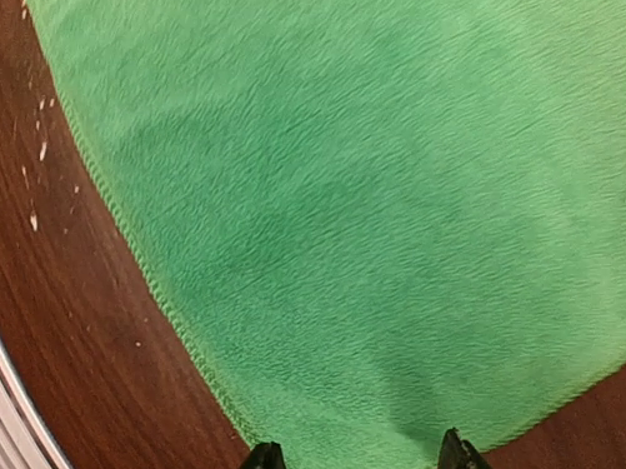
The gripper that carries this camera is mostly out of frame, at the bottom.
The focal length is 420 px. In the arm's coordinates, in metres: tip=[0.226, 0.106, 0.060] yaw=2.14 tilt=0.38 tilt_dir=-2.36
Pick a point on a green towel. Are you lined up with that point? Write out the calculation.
Green towel: pixel (417, 181)
Spot straight below the gripper: (374, 384)
Gap right in the picture ~ 0.016 m
Gap up in the picture ~ 0.071 m
Picture right, in the arm's axes = (cos(yaw), sin(yaw)) = (cos(2.14), sin(2.14)) = (-0.539, 0.842)
Picture up, in the arm's axes = (-sin(yaw), cos(yaw)) = (-0.842, -0.539)
Move = gap right * picture right + gap up * picture up = 0.016 * (-0.539, 0.842) + 0.071 * (-0.842, -0.539) = (-0.068, -0.025) m
Target = tip + move = (0.226, 0.106) + (-0.068, -0.025) = (0.158, 0.081) m
Distance to move = sqrt((-0.068)**2 + (-0.025)**2) = 0.072 m
Lined up (within 0.02 m)? 0.072 >= 0.02, so no
